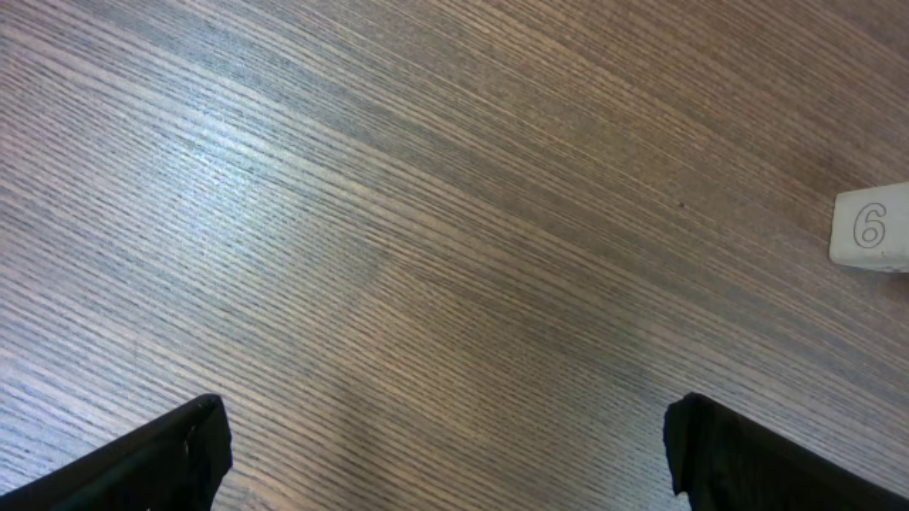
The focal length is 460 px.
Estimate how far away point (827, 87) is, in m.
0.20
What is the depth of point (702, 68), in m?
0.19
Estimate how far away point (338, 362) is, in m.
0.16
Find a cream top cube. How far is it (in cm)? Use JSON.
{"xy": [869, 239], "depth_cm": 17.7}
